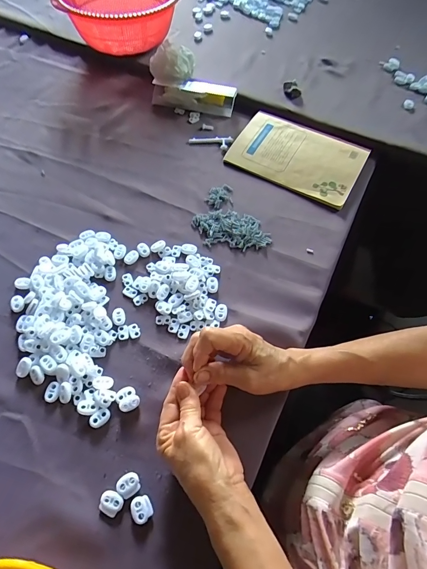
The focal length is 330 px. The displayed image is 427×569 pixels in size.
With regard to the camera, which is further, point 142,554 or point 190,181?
point 190,181

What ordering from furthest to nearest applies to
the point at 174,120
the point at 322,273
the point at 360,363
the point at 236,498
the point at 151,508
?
1. the point at 174,120
2. the point at 322,273
3. the point at 360,363
4. the point at 151,508
5. the point at 236,498

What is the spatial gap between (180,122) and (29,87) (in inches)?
12.77

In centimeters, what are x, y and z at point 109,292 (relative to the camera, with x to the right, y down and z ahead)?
(-13.9, 1.1, 43.7)

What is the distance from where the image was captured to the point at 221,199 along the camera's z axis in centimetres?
52.4

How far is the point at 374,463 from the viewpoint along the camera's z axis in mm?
323

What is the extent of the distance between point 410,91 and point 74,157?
0.655m

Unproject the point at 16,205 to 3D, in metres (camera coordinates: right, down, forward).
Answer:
(-0.305, -0.122, 0.506)

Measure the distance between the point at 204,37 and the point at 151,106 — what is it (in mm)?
254

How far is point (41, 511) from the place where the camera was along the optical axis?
1.039 feet

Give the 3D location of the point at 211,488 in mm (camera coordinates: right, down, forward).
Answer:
(-2, 168, 273)

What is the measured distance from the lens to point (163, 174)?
0.557m

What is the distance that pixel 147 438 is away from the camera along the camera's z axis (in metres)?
0.351

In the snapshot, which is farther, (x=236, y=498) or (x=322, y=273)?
(x=322, y=273)

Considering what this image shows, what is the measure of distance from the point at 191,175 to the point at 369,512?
490mm

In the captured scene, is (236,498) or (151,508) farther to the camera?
(151,508)

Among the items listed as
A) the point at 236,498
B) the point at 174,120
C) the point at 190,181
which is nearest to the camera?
the point at 236,498

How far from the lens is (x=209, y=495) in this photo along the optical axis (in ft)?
0.891

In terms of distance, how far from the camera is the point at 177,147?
1.920 ft

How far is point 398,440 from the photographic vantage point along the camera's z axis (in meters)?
0.326

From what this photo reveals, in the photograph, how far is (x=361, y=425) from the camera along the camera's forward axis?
39.5cm

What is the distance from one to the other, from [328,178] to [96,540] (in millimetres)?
559

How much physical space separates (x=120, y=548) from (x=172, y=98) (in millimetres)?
691
